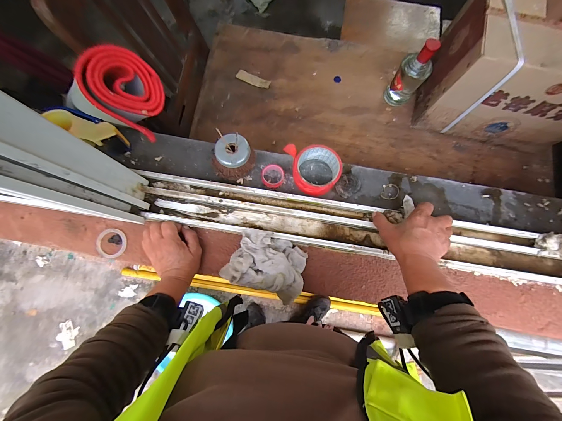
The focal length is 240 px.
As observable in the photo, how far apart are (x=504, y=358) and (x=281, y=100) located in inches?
30.23

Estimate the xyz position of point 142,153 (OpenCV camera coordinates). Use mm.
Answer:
(-287, -118, 504)

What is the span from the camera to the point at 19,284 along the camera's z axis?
3.760ft

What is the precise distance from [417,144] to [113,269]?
136.0 centimetres

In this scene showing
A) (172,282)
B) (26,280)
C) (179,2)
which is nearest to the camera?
(172,282)

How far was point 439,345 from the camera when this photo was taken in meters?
0.274

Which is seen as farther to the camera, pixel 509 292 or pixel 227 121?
pixel 227 121

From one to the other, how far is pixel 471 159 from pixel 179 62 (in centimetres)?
91.7

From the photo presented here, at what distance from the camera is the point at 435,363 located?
0.273 metres

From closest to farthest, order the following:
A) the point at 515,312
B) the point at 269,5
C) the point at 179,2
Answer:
the point at 515,312 → the point at 179,2 → the point at 269,5

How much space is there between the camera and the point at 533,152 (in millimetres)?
720

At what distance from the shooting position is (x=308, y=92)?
78.9 cm

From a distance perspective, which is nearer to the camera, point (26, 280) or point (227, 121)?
point (227, 121)

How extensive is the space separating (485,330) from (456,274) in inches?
9.21

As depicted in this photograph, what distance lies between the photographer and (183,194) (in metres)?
0.456

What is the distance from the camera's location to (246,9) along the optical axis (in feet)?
4.818

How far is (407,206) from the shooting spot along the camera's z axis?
1.441 feet

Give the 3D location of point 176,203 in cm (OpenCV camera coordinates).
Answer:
(-20.5, -1.3, 47.7)

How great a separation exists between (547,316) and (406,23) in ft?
3.210

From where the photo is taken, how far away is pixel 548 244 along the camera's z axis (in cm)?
44.5

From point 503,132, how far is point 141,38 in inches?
38.22

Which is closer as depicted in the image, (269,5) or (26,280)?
(26,280)

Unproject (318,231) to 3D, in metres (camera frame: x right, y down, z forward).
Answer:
(0.072, 0.041, 0.469)
